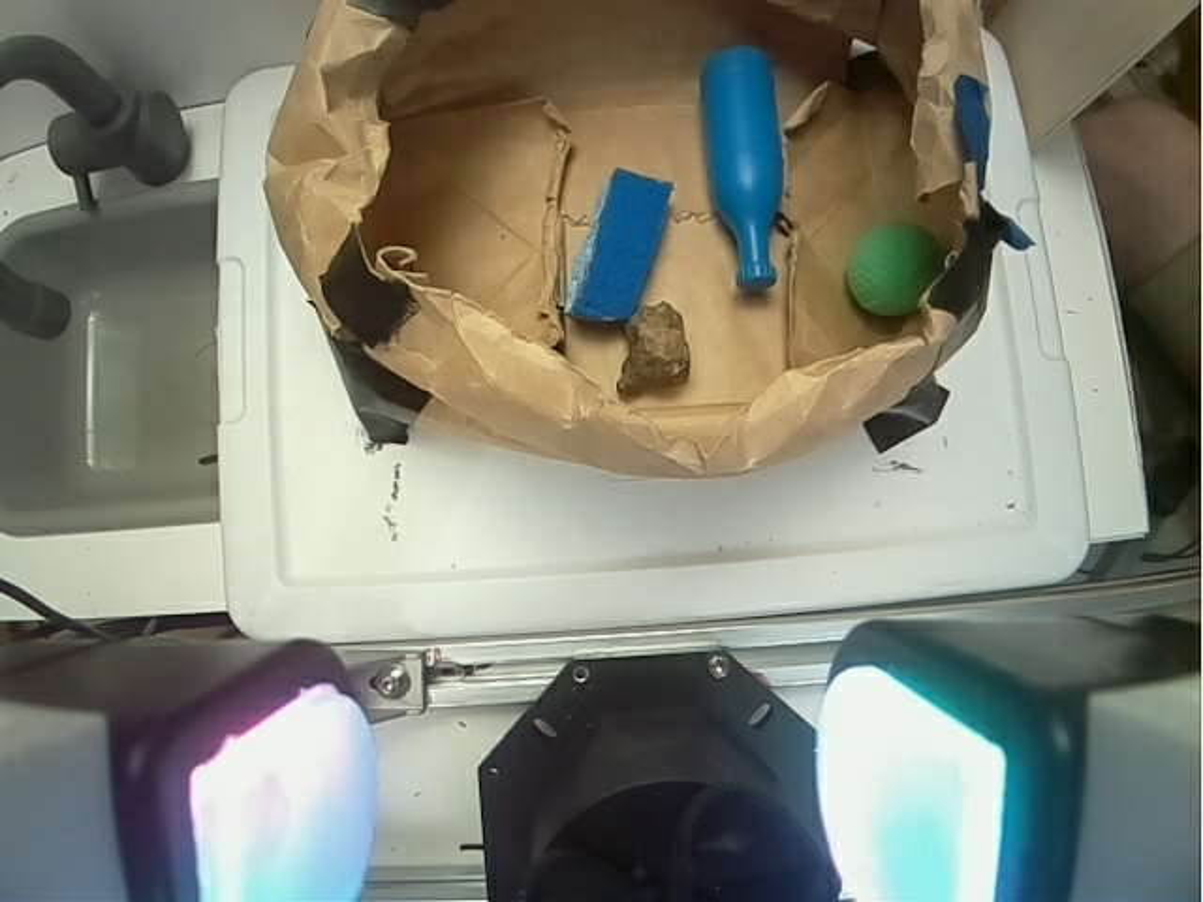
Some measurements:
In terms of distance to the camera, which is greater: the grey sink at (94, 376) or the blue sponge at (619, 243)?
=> The grey sink is further.
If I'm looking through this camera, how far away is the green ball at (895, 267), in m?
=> The green ball at (895, 267) sits about 0.262 m away.
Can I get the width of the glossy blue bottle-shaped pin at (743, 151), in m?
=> Maybe 0.033 m.
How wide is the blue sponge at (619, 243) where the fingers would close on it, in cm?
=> I'd put it at 3.0 cm.
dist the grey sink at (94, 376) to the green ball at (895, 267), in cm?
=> Straight line: 46.5 cm.
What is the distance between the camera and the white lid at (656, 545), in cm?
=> Maybe 28.3 cm.
